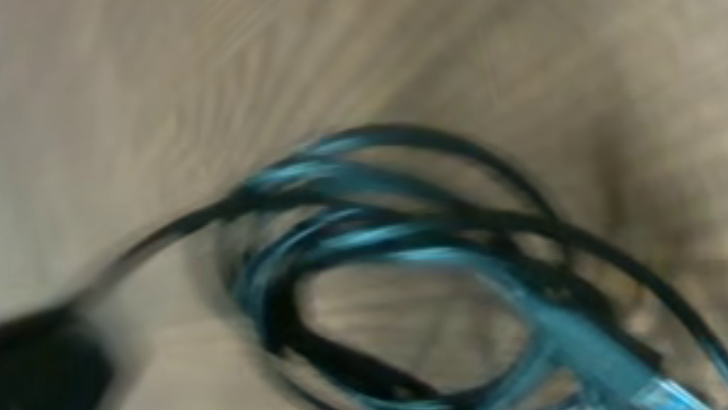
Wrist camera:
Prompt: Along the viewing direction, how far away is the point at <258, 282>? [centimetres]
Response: 19

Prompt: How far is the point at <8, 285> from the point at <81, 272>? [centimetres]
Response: 16

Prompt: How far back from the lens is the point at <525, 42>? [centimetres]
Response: 22

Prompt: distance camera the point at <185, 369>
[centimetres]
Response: 56

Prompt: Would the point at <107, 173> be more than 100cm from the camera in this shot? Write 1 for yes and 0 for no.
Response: 0

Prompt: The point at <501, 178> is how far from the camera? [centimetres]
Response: 24

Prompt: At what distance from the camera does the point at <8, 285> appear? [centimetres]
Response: 85

